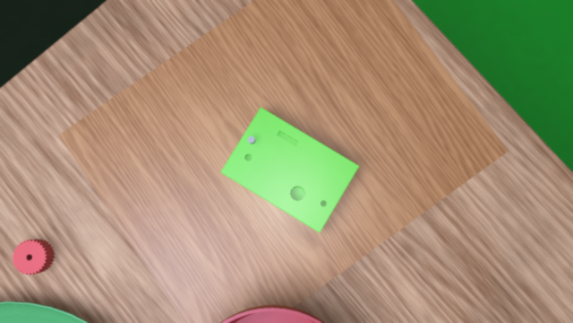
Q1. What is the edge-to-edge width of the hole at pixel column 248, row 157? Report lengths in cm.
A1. 0.6 cm

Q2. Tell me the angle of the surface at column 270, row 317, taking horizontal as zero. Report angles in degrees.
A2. 0°

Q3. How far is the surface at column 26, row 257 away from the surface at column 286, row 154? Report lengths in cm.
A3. 24.4 cm

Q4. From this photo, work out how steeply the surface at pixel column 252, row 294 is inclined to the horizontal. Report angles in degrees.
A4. 0°

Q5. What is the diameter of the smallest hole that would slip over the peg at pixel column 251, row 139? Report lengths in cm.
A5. 0.6 cm

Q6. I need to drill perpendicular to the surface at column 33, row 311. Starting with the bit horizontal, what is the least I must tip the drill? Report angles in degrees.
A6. 60°

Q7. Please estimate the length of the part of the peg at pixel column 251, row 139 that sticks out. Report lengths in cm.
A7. 0.7 cm

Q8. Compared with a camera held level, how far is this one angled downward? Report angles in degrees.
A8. 84°

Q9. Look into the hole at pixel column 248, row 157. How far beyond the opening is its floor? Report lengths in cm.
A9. 0.5 cm

